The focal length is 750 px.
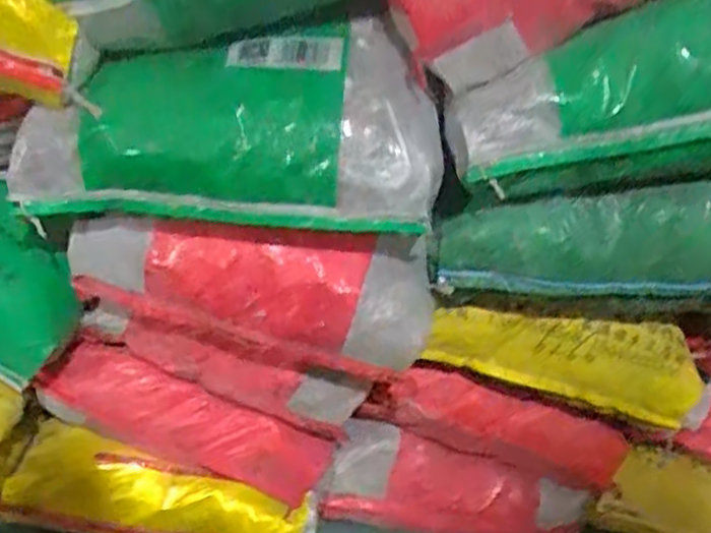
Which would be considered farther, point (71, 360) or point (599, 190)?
point (71, 360)

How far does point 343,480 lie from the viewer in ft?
3.100

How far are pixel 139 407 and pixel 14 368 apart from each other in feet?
0.476

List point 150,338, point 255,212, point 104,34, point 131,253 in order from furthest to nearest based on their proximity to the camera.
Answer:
point 150,338 > point 131,253 > point 255,212 > point 104,34

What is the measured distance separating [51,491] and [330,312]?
0.465 m

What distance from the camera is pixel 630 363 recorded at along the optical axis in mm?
814

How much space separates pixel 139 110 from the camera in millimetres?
704

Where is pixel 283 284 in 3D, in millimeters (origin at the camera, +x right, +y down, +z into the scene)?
(-66, 16, 689)

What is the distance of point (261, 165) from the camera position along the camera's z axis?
60.8 centimetres

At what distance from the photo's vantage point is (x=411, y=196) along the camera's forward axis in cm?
60.1

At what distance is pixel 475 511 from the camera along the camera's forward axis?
0.952 meters

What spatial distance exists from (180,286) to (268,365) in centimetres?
14.8

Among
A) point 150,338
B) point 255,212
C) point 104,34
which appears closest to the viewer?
point 104,34

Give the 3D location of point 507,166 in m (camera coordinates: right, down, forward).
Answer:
(0.122, -0.080, 0.604)

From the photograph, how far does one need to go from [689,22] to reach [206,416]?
62.5 centimetres

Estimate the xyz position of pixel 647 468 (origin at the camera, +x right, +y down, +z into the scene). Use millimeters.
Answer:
(360, 248, 926)

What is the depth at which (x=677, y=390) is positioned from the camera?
0.827 meters

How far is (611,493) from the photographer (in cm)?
93.8

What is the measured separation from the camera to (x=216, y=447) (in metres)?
0.874

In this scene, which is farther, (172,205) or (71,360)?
(71,360)

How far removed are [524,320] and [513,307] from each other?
0.065 ft

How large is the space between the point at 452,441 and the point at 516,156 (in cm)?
43.3

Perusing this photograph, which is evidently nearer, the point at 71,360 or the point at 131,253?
the point at 131,253
